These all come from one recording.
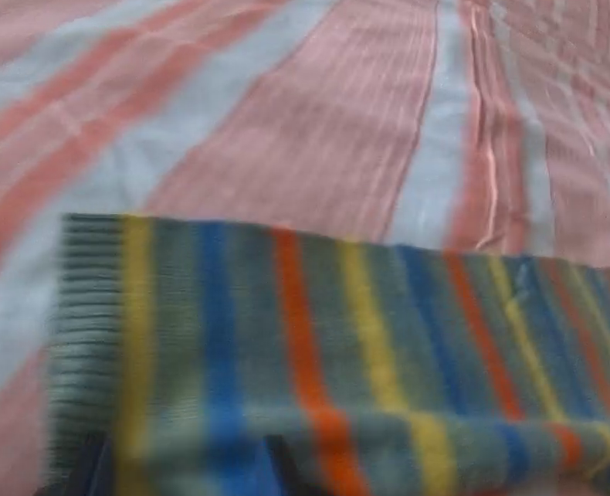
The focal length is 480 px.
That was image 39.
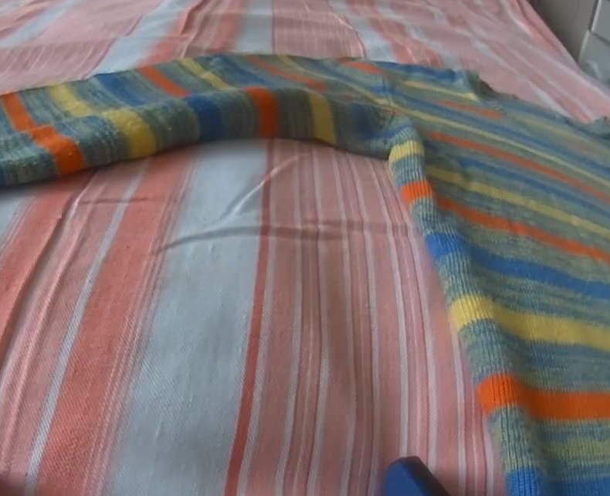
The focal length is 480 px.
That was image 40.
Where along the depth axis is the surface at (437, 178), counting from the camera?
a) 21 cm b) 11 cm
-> a)
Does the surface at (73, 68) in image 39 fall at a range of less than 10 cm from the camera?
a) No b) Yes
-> a)
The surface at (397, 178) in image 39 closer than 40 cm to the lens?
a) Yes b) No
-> a)
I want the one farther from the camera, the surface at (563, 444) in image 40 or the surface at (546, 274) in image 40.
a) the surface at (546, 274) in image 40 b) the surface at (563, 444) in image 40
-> a)
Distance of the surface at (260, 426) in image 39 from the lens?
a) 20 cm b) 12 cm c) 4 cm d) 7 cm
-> b)
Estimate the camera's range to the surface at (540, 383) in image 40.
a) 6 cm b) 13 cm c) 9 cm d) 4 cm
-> b)
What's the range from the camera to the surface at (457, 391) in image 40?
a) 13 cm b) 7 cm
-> a)
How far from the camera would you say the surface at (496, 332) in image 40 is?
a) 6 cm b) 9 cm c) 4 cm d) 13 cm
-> d)
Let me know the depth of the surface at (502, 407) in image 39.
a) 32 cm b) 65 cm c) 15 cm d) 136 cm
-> c)
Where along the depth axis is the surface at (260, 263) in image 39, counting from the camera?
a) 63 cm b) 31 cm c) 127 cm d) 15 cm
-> d)
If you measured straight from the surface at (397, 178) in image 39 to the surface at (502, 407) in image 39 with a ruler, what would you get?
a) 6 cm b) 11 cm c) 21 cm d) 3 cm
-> b)
